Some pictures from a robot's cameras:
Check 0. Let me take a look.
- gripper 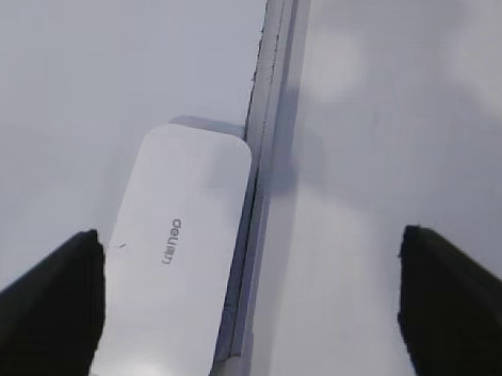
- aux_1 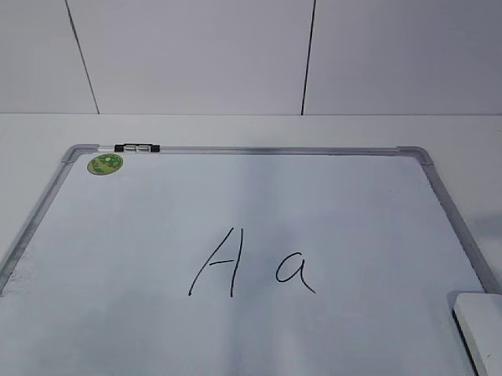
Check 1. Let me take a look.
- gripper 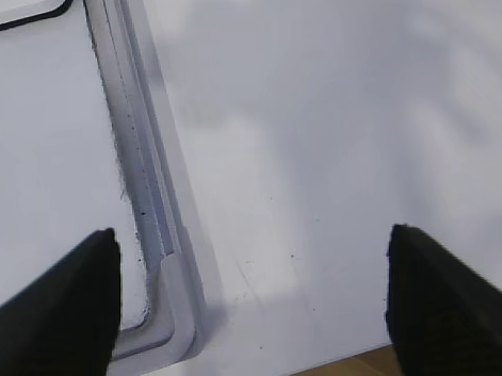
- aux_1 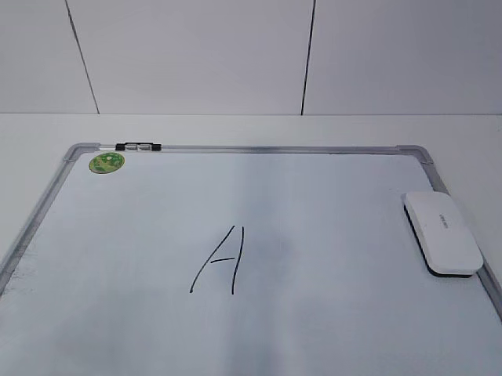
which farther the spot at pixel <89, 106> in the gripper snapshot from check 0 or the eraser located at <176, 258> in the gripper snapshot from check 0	the spot at pixel <89, 106> in the gripper snapshot from check 0
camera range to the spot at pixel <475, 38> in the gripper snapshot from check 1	28.6 cm
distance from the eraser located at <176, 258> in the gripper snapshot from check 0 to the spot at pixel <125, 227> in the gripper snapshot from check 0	3.0 cm
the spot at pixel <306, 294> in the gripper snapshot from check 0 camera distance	29.7 cm
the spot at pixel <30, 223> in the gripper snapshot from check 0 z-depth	30.2 cm
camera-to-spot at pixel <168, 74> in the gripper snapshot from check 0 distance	33.8 cm
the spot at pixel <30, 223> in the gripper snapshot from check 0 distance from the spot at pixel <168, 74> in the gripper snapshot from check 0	12.3 cm
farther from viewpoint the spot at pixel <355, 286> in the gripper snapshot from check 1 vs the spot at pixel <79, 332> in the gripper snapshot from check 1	the spot at pixel <355, 286> in the gripper snapshot from check 1
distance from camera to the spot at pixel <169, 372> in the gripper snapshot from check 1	26.3 cm
